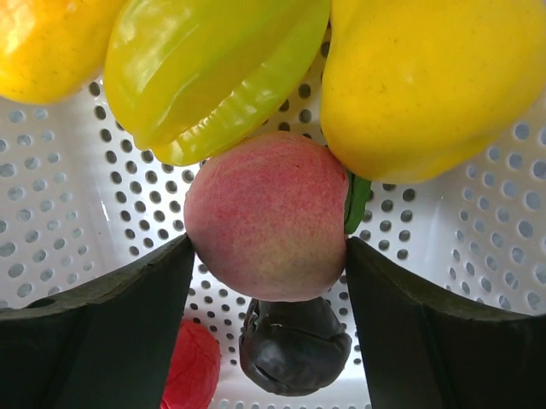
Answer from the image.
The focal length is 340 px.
[request] Tell me the sideways offset of the white basket @ (x=90, y=202) relative to the end effector. (in cm) Roughly is fine.
[reply] left by 10 cm
[request] Going 2 cm along the direction the fingers point: short of the white basket @ (x=90, y=202) still?
[reply] yep
